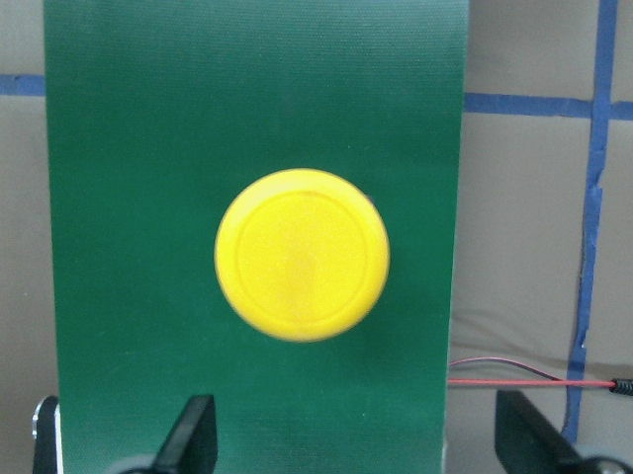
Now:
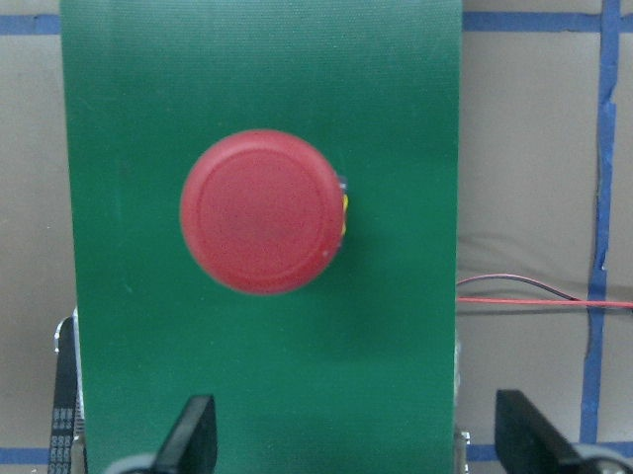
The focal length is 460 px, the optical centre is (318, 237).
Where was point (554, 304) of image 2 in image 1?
[536, 383]
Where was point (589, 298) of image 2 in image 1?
[569, 375]
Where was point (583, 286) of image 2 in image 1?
[562, 363]
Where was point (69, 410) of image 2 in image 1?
out of view
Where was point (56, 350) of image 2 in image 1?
[34, 433]
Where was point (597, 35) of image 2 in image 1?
[588, 120]
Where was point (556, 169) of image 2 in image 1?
[542, 249]
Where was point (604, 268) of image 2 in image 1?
[584, 346]
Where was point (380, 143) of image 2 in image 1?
hidden
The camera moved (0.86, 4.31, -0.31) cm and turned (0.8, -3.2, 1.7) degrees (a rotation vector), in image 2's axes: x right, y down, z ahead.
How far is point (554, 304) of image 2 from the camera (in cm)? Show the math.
Same point in image 1: (536, 383)
Lens distortion: small
Corrected for the turn = (536, 383) rotated by (-0.8, 3.2, -1.7) degrees = (574, 387)
Disparity in y = 387 - 304 = 83 px
Pixels from centre = 387 - 237 = 150 px
Depth = (focal length · move down - pixels from centre · move ahead) / disparity = (460 · 4.31 - 150 · (-0.31)) / 83 = (1982.6 - (-46.5)) / 83 = 2029.1 / 83 = 24.4 cm
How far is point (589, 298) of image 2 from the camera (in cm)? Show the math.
Same point in image 1: (569, 375)
Lens distortion: small
Corrected for the turn = (569, 375) rotated by (-0.8, 3.2, -1.7) degrees = (609, 379)
Disparity in y = 379 - 298 = 81 px
Pixels from centre = 379 - 237 = 142 px
Depth = (focal length · move down - pixels from centre · move ahead) / disparity = (460 · 4.31 - 142 · (-0.31)) / 81 = (1982.6 - (-44.02)) / 81 = 2026.62 / 81 = 25.0 cm
